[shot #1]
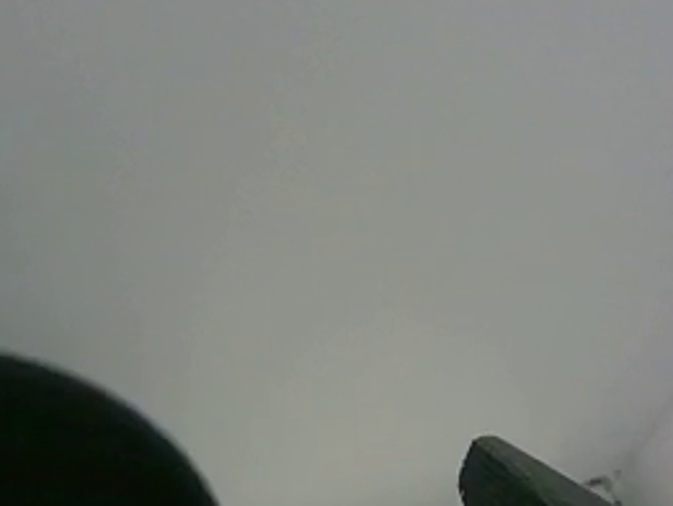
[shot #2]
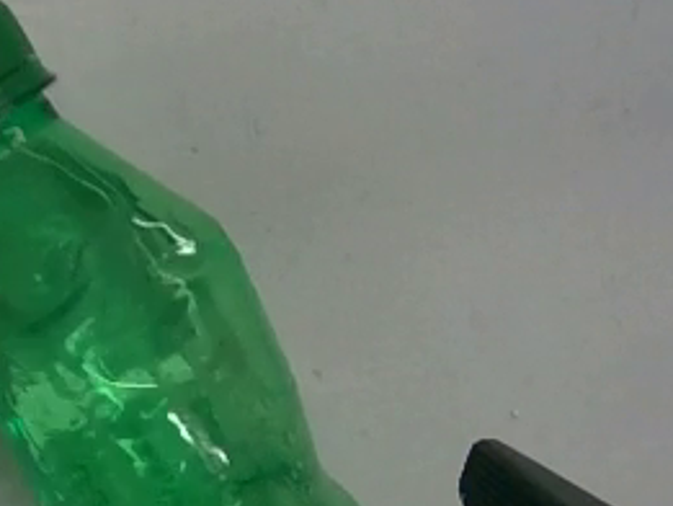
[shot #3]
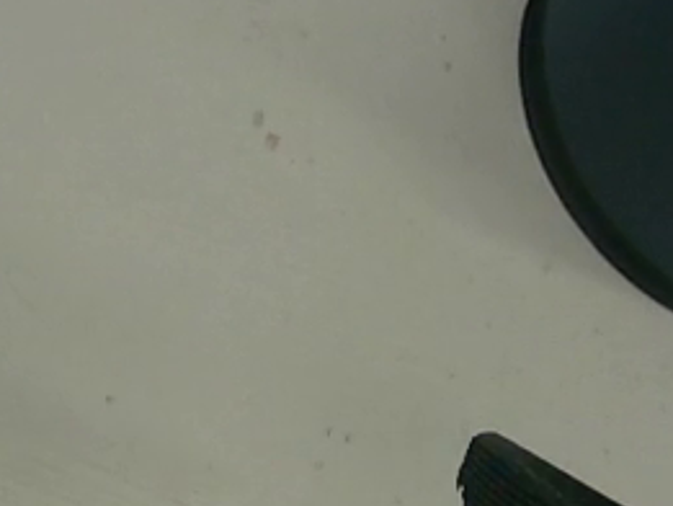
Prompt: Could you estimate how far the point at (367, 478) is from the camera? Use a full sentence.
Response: The point at (367, 478) is at a depth of 0.391 metres.

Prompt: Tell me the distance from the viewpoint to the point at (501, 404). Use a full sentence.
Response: The distance between the lens and the point at (501, 404) is 0.424 metres.

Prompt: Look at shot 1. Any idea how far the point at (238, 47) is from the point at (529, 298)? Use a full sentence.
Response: The point at (238, 47) and the point at (529, 298) sit about 0.300 metres from each other.

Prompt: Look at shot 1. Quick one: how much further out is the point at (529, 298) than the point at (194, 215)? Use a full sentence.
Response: The depth gap between the point at (194, 215) and the farther point at (529, 298) is 0.183 metres.

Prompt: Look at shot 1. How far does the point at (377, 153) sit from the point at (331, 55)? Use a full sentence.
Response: The real-world distance between the point at (331, 55) and the point at (377, 153) is approximately 0.068 metres.

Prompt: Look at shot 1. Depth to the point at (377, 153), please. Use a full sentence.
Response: The camera is separated from the point at (377, 153) by 0.508 metres.

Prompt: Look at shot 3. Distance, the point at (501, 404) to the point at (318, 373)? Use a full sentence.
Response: The real-world distance between the point at (501, 404) and the point at (318, 373) is approximately 0.081 metres.

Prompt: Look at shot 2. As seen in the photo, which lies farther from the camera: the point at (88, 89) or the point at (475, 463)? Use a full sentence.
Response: Out of the point at (88, 89) and the point at (475, 463), the one further from the camera is the point at (88, 89).

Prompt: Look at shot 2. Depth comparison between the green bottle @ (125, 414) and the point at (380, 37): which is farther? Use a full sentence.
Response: Between the green bottle @ (125, 414) and the point at (380, 37), the object deeper in the scene is the point at (380, 37).

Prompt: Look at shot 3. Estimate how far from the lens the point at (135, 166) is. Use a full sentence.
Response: Relative to the camera, the point at (135, 166) sits at a depth of 0.401 metres.

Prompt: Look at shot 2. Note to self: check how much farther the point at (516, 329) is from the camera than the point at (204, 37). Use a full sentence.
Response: Relative to the camera, the point at (516, 329) is deeper than the point at (204, 37) by 0.067 metres.

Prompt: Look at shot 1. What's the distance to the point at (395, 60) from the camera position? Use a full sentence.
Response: The camera sees the point at (395, 60) at a depth of 0.477 metres.

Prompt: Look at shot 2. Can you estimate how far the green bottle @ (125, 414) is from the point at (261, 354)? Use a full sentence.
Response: The 3D distance between the point at (261, 354) and the green bottle @ (125, 414) comes to 0.033 metres.

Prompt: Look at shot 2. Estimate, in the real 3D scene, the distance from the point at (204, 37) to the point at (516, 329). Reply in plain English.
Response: Straight-line distance, the point at (204, 37) to the point at (516, 329): 0.132 metres.

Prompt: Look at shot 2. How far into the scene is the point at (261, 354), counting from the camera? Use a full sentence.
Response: The point at (261, 354) sits 0.208 metres from the camera.

